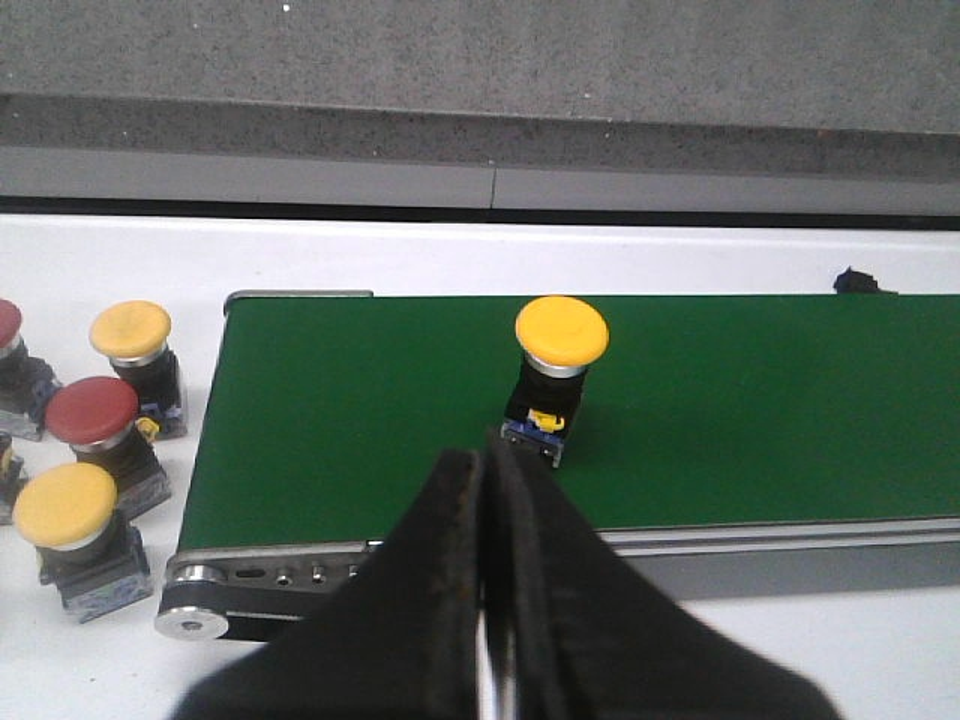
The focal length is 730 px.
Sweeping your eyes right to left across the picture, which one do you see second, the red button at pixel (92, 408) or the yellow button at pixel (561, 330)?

the red button

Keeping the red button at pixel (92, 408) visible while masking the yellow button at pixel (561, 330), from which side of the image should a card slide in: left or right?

right

